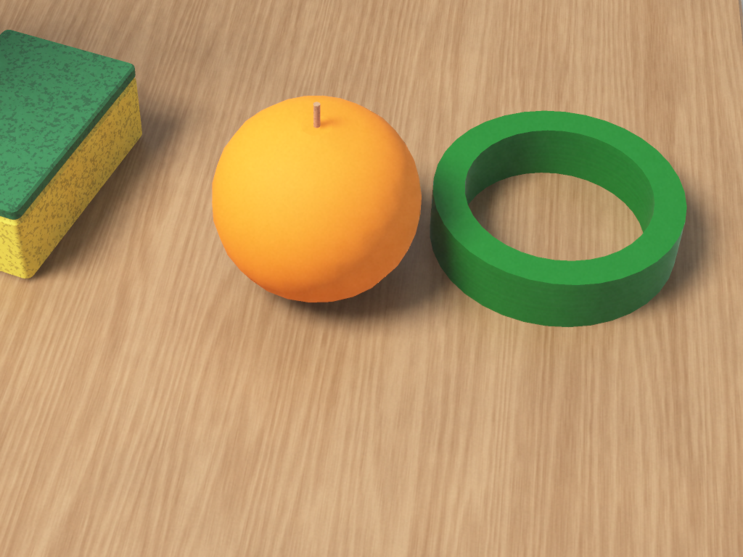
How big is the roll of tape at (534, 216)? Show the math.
Physical size ≈ 9.9 cm
Endpoints: (431, 209), (682, 228)
Size in the image = √((682 - 431)² + (228 - 209)²) = 252 px
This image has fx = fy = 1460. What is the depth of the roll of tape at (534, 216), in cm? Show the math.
Distance = focal length × physical size / size in the image = 1460 × 9.9 / 252 = 57.4 cm
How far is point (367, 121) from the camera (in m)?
0.541
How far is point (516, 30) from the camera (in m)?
0.696
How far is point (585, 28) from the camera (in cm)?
69.9
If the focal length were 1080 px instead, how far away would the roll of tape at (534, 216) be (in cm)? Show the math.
Distance = focal length × physical size / size in the image = 1080 × 9.9 / 252 = 42.4 cm
